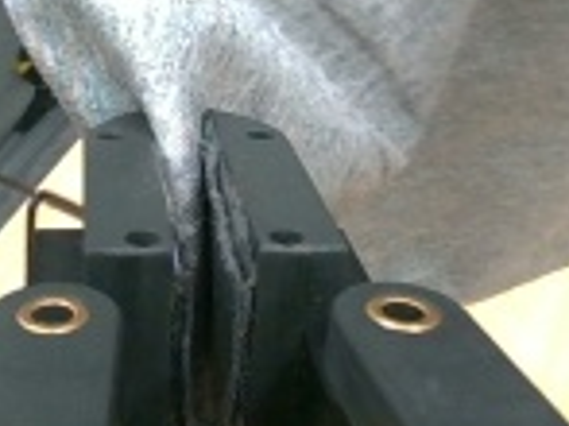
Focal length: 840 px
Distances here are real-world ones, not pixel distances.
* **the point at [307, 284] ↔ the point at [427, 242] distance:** 0.12 metres
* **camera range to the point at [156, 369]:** 0.09 metres
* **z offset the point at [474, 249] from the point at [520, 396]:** 0.14 metres
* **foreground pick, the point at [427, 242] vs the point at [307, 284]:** the point at [307, 284]
